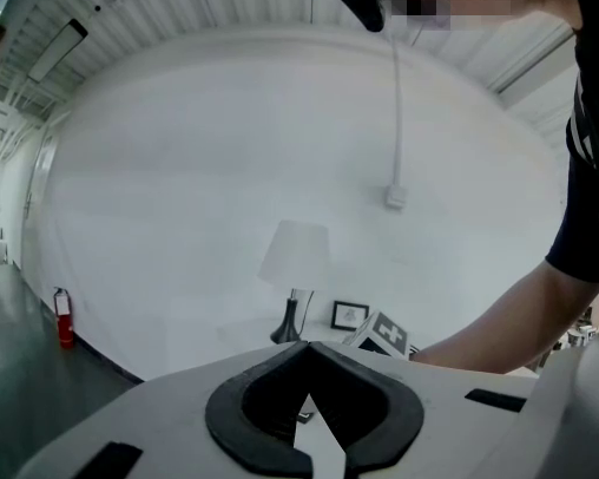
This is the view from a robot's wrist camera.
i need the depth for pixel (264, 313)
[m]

0.701 metres.

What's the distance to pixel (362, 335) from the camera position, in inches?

7.5 inches.

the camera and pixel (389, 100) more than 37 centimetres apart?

Yes.

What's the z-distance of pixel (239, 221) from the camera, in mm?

731 millimetres.

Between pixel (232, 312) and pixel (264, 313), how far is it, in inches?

5.6 inches.

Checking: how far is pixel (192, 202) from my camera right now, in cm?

74.5 centimetres.

